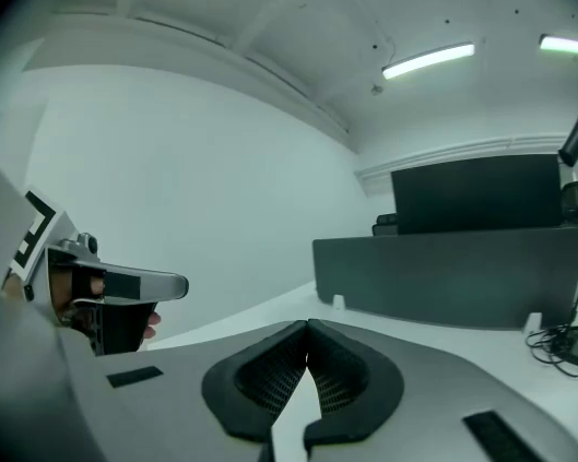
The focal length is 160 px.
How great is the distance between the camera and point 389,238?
389mm

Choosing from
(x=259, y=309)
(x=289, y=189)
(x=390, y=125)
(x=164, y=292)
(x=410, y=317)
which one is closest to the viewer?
(x=164, y=292)

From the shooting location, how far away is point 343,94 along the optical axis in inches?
95.71

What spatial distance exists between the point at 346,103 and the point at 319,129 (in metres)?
0.94

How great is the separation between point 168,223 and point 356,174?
312.3cm

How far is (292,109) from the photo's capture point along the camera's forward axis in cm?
218.4

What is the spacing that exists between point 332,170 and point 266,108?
4.280 feet

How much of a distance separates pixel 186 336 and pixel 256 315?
0.25 meters

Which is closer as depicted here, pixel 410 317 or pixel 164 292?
pixel 164 292

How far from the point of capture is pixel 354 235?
2.66 m

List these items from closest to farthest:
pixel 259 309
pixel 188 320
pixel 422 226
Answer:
pixel 422 226
pixel 259 309
pixel 188 320

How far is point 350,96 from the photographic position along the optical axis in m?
2.46

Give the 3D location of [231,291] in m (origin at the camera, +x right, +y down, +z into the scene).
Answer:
(-0.465, 0.470, 1.241)

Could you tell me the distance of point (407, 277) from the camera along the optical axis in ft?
1.18

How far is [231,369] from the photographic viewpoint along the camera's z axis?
0.05 metres

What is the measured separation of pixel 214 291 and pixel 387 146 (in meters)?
3.54

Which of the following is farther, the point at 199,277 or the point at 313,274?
the point at 313,274

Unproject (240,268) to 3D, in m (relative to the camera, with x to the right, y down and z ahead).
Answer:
(-0.397, 0.301, 1.320)

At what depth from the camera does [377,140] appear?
2.80 meters

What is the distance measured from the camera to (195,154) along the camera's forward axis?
1151 mm

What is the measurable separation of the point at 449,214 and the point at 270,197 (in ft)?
4.68

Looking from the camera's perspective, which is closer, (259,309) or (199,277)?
(259,309)

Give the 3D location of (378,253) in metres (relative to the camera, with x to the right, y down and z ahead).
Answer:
(0.249, 0.063, 0.415)
